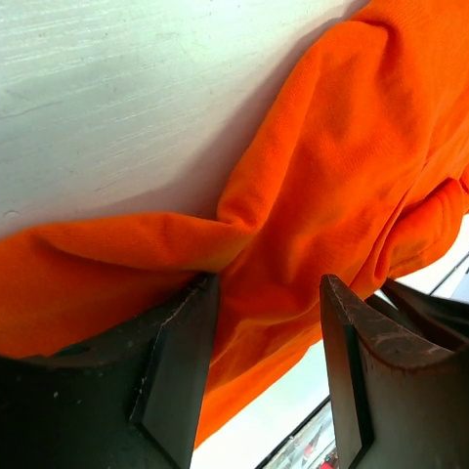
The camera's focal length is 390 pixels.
the fabric at pixel <357, 181> side relative to gripper (left/right) = right
fingertips to the fabric at pixel <357, 181> along approach axis = 2.7 centimeters
